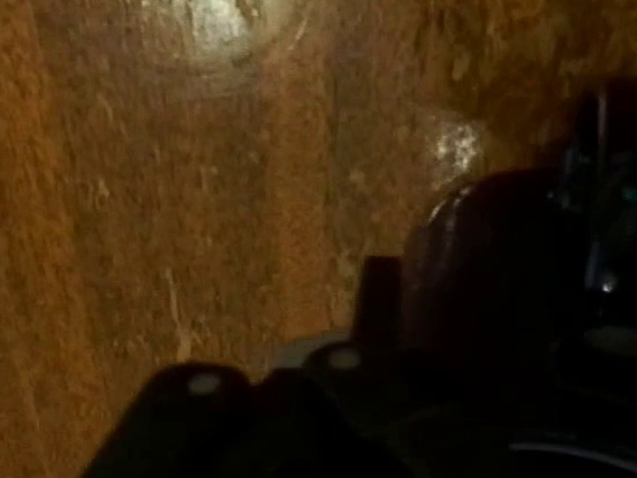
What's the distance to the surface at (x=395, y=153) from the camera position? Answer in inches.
~8.5 inches
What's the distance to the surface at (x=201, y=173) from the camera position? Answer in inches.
~9.2 inches
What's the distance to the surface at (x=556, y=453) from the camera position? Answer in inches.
~5.1 inches
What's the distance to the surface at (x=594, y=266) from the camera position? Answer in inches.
~5.5 inches
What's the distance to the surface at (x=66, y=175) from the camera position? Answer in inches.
~9.7 inches
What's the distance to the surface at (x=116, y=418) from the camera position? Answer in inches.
~11.6 inches
